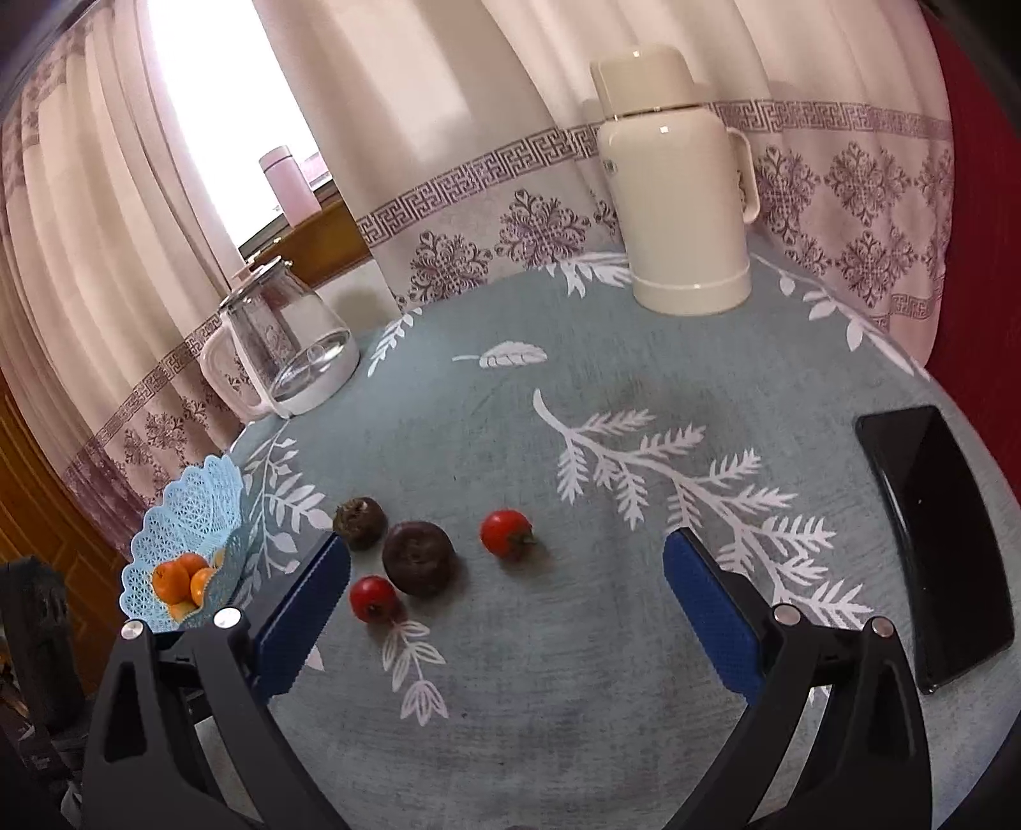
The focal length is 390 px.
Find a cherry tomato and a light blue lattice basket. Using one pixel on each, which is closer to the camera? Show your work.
Cherry tomato: at (505, 531), depth: about 19.9 cm
Light blue lattice basket: at (196, 517), depth: about 33.4 cm
Compare the depths: 19.9 < 33.4
Closer to the camera: cherry tomato
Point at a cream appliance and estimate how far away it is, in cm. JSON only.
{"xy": [671, 159], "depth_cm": 23.9}
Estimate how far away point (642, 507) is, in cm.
20.0
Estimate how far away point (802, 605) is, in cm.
12.5
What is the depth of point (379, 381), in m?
0.435
